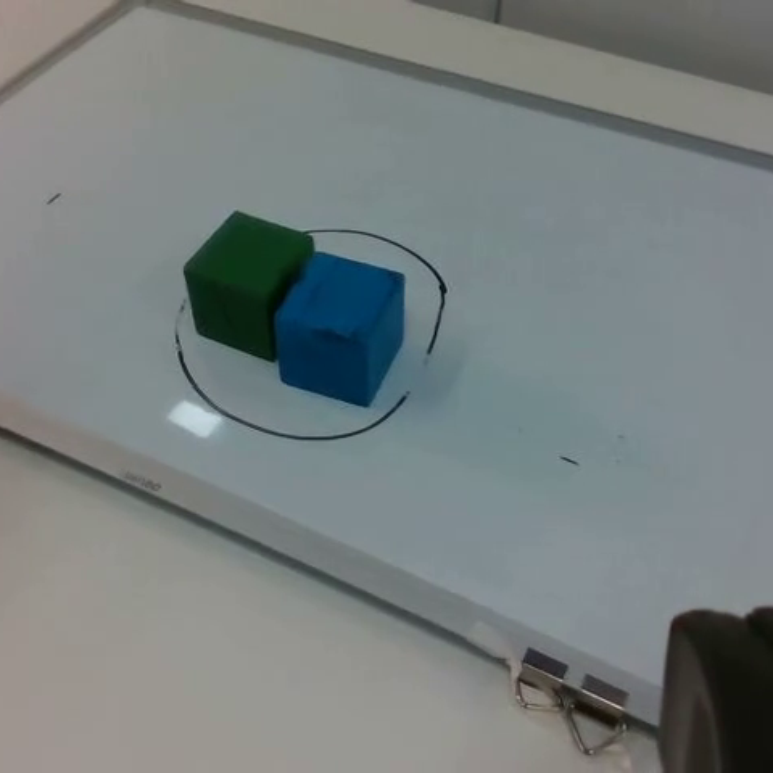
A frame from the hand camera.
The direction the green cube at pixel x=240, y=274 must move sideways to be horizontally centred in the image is right.
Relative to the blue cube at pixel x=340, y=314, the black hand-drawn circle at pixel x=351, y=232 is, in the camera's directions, 0.00 m right, 0.06 m up and 0.11 m forward.
